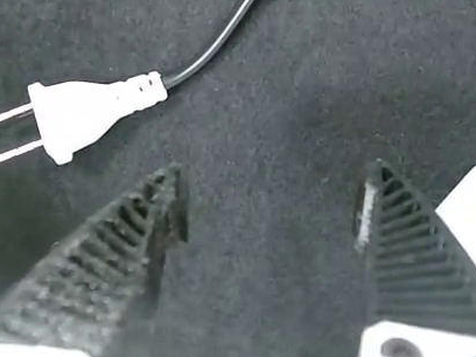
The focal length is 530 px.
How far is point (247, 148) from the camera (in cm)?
16.1
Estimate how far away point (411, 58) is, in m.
0.156
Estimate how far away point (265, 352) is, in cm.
16.0
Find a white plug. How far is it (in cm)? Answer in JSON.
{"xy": [75, 111], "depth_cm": 15.7}
